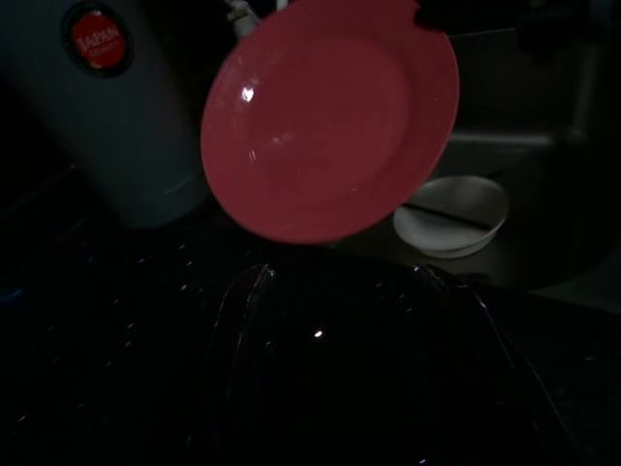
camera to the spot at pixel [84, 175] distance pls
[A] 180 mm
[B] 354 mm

[B] 354 mm

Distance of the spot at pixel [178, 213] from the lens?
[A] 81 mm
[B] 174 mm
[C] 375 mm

[C] 375 mm

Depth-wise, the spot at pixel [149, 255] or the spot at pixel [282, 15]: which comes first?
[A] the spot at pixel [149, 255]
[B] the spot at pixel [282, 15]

[B] the spot at pixel [282, 15]

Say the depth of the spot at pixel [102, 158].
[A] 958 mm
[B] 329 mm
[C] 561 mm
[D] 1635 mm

[B] 329 mm

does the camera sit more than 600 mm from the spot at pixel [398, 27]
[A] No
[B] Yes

[A] No

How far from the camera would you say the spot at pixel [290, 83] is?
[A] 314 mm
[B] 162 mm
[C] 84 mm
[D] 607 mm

[A] 314 mm

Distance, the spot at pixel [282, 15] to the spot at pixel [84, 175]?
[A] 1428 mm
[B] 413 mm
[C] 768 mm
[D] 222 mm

[D] 222 mm

